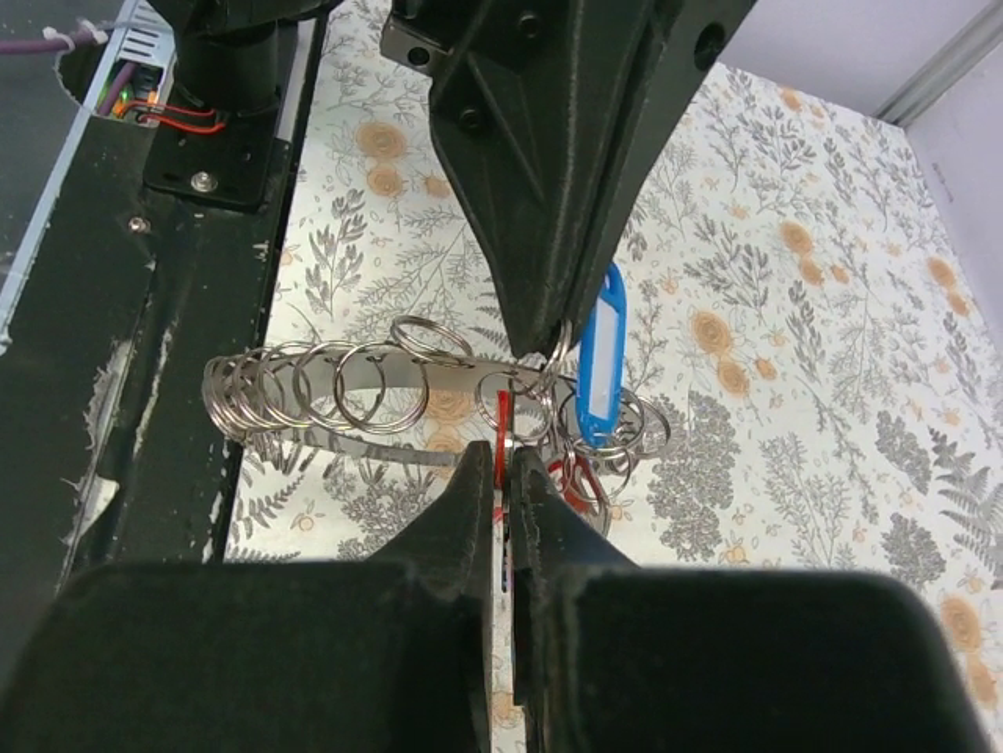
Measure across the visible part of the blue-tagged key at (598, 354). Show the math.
True size ≈ 1.2 cm
Endpoints: (578, 353), (624, 357)
Apparent size = √((624 − 578)² + (357 − 353)²) = 46 px
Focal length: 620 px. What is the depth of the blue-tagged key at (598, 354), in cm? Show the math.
Distance from the camera = focal length × true size / apparent size = 620 × 1.2 / 46 = 16.2 cm
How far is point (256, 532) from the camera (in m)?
0.324
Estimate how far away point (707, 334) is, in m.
0.501
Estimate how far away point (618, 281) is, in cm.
16.0
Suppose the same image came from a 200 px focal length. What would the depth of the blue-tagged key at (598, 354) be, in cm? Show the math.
Distance from the camera = focal length × true size / apparent size = 200 × 1.2 / 46 = 5.2 cm
